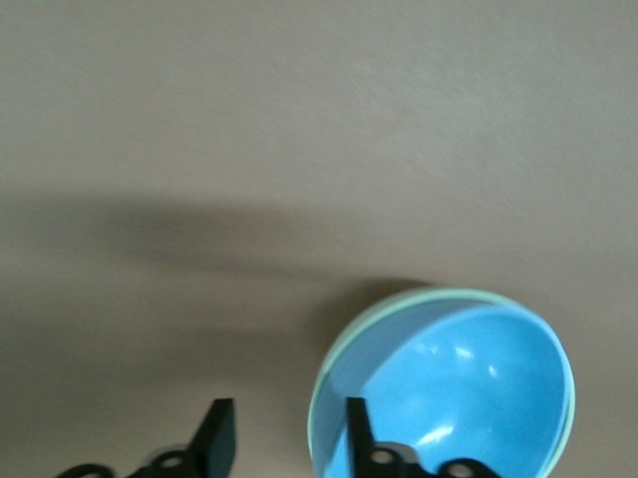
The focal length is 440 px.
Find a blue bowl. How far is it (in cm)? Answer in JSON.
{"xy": [463, 375], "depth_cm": 24.5}
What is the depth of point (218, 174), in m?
0.236
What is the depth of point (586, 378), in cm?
27.3
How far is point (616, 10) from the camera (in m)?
0.225
